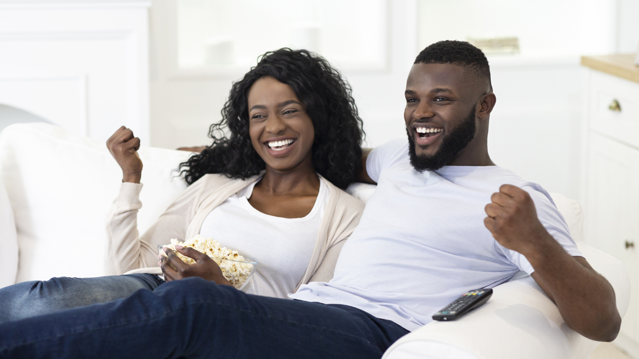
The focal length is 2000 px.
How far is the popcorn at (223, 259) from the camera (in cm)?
405.7
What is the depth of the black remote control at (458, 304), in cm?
379.1
